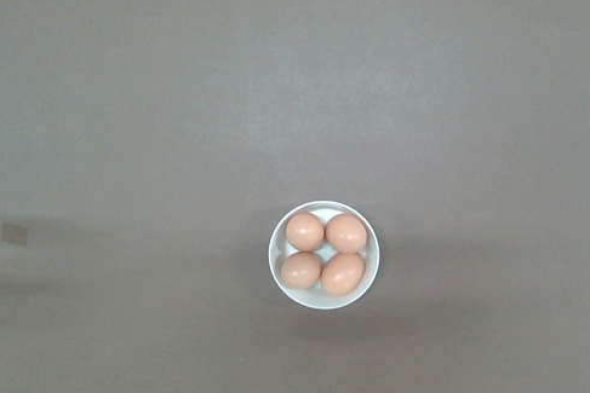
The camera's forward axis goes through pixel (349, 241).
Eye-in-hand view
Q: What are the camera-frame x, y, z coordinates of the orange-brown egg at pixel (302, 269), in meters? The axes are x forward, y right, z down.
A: (0.503, -0.051, 0.030)
